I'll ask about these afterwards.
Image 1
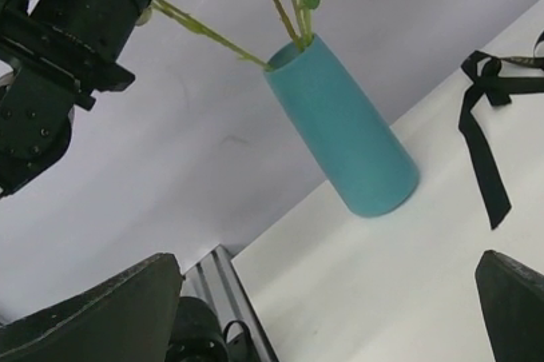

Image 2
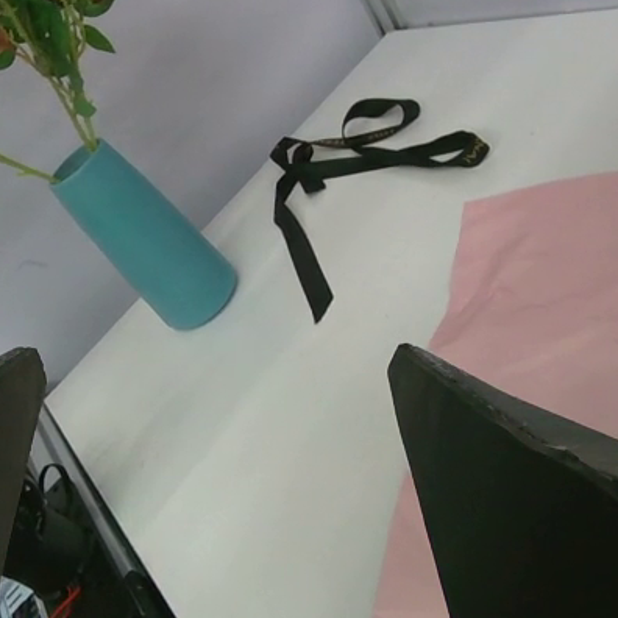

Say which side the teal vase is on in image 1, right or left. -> right
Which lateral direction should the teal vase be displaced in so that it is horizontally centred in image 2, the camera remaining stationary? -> right
